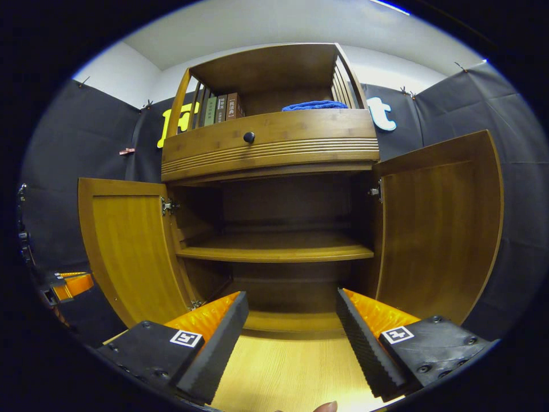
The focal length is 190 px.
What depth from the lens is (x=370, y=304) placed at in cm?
9.9

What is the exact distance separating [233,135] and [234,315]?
403 mm

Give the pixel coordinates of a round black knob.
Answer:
[249, 137]

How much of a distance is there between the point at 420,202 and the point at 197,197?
64.0 cm

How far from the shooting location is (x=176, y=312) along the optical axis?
15.31 inches

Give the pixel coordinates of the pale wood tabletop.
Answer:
(287, 372)

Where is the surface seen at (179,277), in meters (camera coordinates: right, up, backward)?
(-0.288, -0.238, -0.456)

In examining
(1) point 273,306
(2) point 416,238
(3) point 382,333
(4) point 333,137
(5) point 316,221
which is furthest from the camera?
(5) point 316,221

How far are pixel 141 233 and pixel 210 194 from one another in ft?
1.318

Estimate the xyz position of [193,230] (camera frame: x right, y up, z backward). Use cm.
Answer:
(-27.8, -9.4, -57.5)

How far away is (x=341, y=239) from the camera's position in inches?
21.33

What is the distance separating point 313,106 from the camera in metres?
0.441

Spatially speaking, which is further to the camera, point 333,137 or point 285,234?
point 285,234

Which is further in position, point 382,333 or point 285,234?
point 285,234

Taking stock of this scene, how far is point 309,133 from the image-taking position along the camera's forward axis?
36.4 centimetres

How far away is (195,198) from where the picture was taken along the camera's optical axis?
60.5cm

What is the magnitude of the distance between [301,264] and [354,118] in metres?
0.707

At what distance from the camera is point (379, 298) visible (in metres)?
0.334

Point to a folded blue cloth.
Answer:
(314, 106)

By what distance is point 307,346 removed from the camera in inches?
16.01
